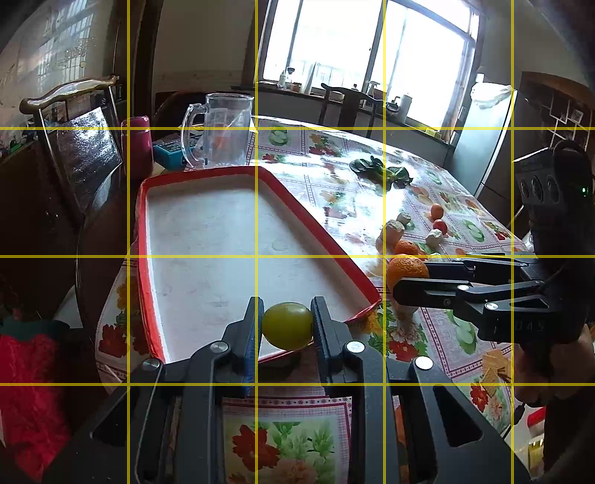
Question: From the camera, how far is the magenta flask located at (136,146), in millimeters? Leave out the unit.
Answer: 365

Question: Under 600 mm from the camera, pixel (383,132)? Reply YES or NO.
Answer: NO.

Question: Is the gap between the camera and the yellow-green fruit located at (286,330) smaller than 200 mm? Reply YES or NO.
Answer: YES.

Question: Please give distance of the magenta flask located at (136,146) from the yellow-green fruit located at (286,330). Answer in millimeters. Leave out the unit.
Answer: 468

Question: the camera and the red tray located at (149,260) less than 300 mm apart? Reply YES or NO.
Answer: YES.

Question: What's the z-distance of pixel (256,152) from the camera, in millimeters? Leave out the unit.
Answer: 480

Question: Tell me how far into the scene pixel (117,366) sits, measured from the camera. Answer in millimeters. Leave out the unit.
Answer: 141

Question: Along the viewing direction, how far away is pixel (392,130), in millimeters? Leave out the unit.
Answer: 1517

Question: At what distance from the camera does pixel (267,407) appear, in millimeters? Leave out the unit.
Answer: 142

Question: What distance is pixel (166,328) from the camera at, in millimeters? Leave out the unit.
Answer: 173

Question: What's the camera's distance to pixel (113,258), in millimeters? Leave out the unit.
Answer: 245

